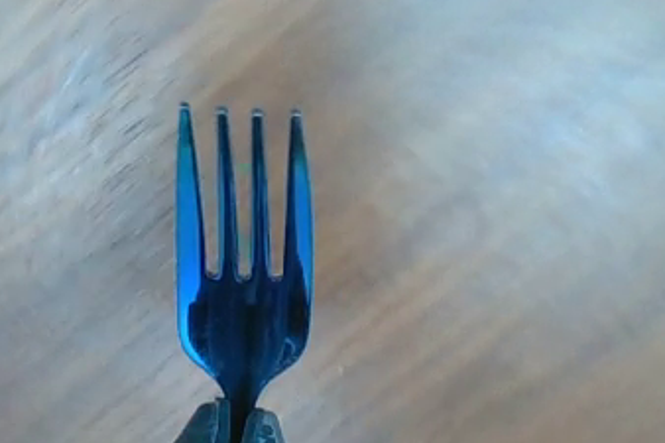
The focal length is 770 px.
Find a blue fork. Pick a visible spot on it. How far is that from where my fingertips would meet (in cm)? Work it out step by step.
Where the fingertips would meet: at (237, 422), depth ≈ 14.8 cm
Blue fork: at (242, 323), depth ≈ 13.4 cm
Ahead = object depth - fingertip depth = 13.4 - 14.8 = -1.4 cm
Right of the fingertips ≈ 0.2 cm
Down from the fingertips ≈ -2.0 cm
Total distance = sqrt(ahead^2 + right^2 + down^2) = sqrt((-1.4)^2 + 0.2^2 + (-2.0)^2) = 2.4 cm
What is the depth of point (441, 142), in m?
0.165
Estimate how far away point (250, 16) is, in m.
0.155
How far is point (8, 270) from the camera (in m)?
0.174
